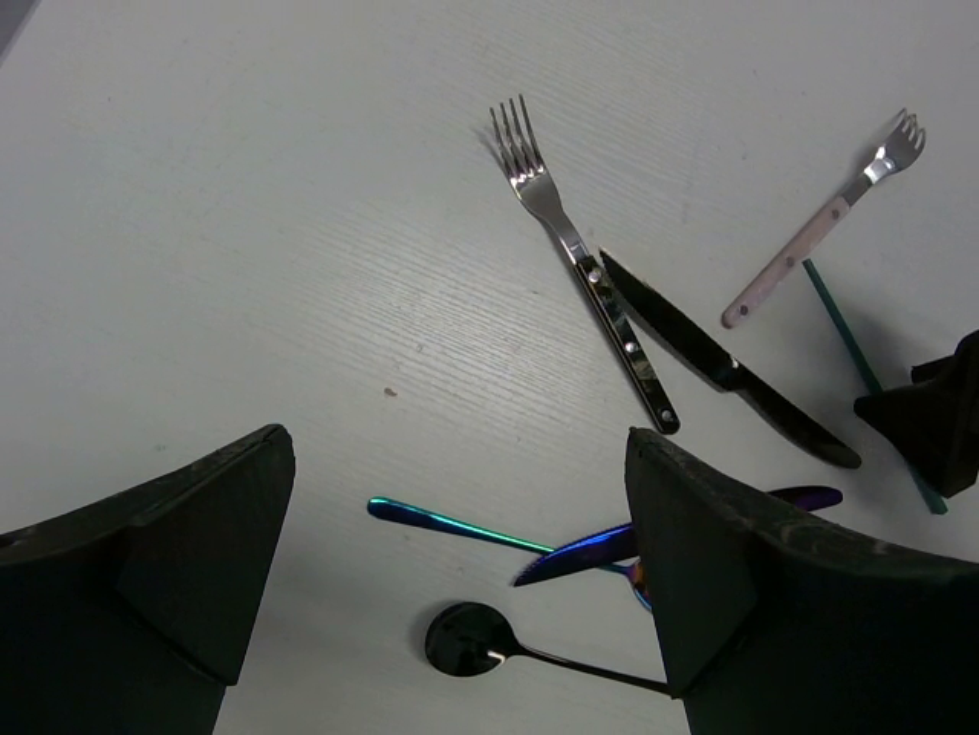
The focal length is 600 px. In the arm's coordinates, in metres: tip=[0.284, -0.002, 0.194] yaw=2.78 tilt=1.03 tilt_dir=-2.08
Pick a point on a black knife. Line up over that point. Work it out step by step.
Black knife: at (725, 374)
Where the gripper would land: (392, 445)
Gap right in the picture ≈ 0.200 m
Gap up in the picture ≈ 0.043 m
Picture right, in the arm's axes = (cos(yaw), sin(yaw)) = (cos(2.78), sin(2.78)) = (-0.935, 0.354)
Picture up, in the arm's axes = (-sin(yaw), cos(yaw)) = (-0.354, -0.935)
Move = gap right * picture right + gap up * picture up = 0.200 * (-0.935, 0.354) + 0.043 * (-0.354, -0.935) = (-0.202, 0.031) m
Goal = tip + move = (0.284, -0.002) + (-0.202, 0.031) = (0.082, 0.029) m
Length of the move = sqrt((-0.202)^2 + 0.031^2) = 0.204 m
Already lined up (within 0.02 m)? 0.204 >= 0.02, so no
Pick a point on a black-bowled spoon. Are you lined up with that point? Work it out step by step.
Black-bowled spoon: at (470, 639)
Where the gripper would land: (392, 445)
Gap right in the picture ≈ 0.041 m
Gap up in the picture ≈ -0.101 m
Picture right, in the arm's axes = (cos(yaw), sin(yaw)) = (cos(2.78), sin(2.78)) = (-0.935, 0.354)
Picture up, in the arm's axes = (-sin(yaw), cos(yaw)) = (-0.354, -0.935)
Move = gap right * picture right + gap up * picture up = 0.041 * (-0.935, 0.354) + (-0.101) * (-0.354, -0.935) = (-0.003, 0.109) m
Goal = tip + move = (0.284, -0.002) + (-0.003, 0.109) = (0.281, 0.107) m
Length of the move = sqrt((-0.003)^2 + 0.109^2) = 0.109 m
Lined up (within 0.02 m)? 0.109 >= 0.02, so no
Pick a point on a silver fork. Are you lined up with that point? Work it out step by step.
Silver fork: at (898, 152)
Where the gripper would land: (392, 445)
Gap right in the picture ≈ 0.329 m
Gap up in the picture ≈ 0.195 m
Picture right, in the arm's axes = (cos(yaw), sin(yaw)) = (cos(2.78), sin(2.78)) = (-0.935, 0.354)
Picture up, in the arm's axes = (-sin(yaw), cos(yaw)) = (-0.354, -0.935)
Move = gap right * picture right + gap up * picture up = 0.329 * (-0.935, 0.354) + 0.195 * (-0.354, -0.935) = (-0.377, -0.066) m
Goal = tip + move = (0.284, -0.002) + (-0.377, -0.066) = (-0.093, -0.068) m
Length of the move = sqrt((-0.377)^2 + (-0.066)^2) = 0.383 m
Lined up (within 0.02 m)? 0.383 >= 0.02, so no
